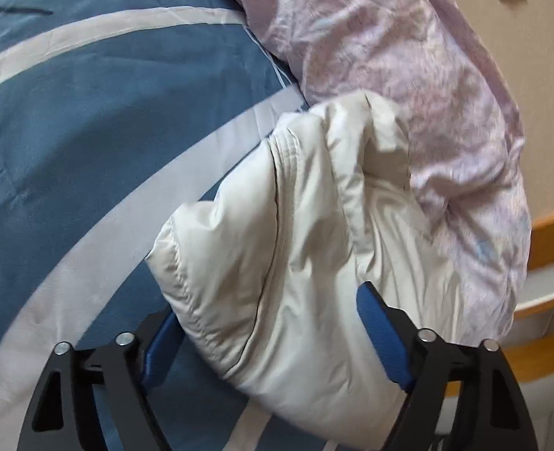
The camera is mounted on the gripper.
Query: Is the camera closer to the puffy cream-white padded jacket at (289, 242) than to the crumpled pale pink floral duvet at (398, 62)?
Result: Yes
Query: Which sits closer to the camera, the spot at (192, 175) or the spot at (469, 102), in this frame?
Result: The spot at (192, 175)
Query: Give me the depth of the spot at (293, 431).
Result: 13.8 centimetres
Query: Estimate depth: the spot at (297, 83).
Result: 27.2 centimetres
